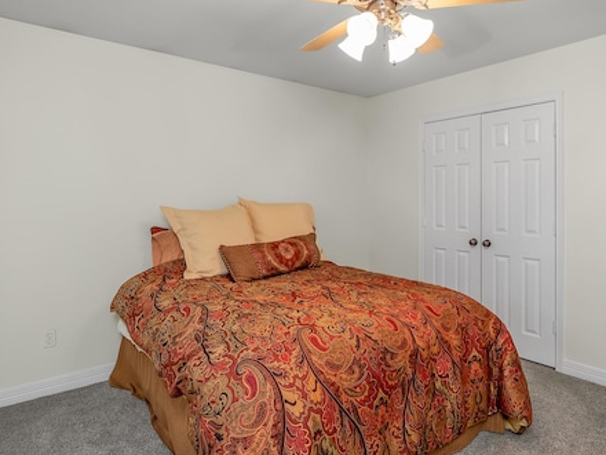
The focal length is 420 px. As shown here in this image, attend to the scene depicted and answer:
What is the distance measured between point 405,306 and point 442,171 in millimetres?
2107

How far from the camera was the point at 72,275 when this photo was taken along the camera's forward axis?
9.63 feet

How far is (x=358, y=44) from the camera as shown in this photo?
5.51 feet

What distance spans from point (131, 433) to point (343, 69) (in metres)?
2.97

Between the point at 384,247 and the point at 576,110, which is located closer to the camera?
the point at 576,110

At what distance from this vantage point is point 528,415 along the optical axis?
2101mm

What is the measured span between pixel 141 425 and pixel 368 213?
114 inches

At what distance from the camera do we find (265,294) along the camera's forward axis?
2282 mm

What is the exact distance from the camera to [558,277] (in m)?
2.99

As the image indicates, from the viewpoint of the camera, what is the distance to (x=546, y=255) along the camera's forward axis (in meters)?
3.06

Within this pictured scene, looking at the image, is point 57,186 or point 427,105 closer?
point 57,186

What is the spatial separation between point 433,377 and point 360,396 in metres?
0.44

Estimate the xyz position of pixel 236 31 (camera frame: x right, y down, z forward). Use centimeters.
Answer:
(-43, -128, 275)

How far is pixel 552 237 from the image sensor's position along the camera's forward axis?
3009 millimetres

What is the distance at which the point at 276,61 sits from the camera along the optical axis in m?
3.33

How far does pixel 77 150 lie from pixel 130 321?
4.11ft

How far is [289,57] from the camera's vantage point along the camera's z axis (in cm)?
323

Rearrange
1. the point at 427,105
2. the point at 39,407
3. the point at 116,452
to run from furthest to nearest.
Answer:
the point at 427,105 → the point at 39,407 → the point at 116,452

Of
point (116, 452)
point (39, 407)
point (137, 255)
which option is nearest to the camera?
point (116, 452)

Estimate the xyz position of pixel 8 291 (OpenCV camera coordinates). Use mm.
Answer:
(-1800, 390, 2728)

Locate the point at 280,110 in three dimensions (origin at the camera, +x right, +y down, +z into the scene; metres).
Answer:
(-0.20, -1.07, 3.85)

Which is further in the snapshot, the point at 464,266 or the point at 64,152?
the point at 464,266

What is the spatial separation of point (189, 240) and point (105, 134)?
981 mm
